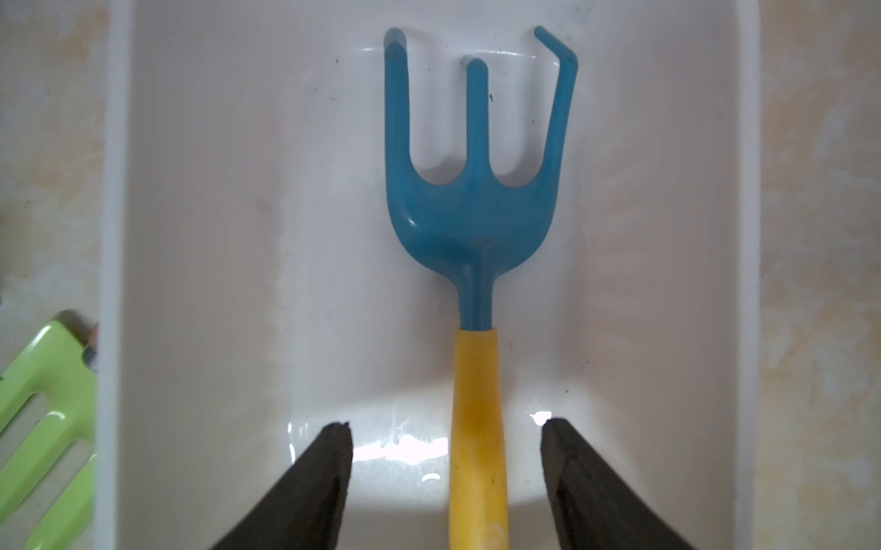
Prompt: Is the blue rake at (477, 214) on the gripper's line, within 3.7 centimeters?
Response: No

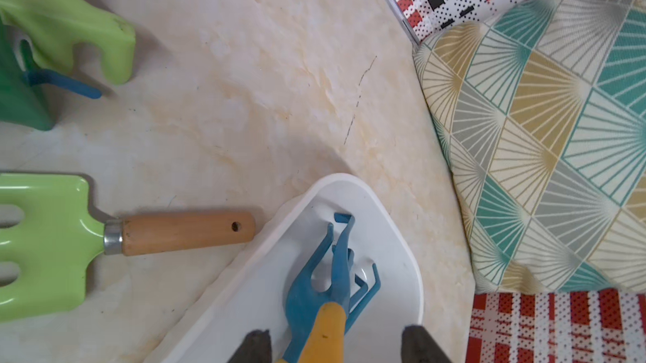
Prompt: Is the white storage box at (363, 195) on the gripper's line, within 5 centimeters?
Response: Yes

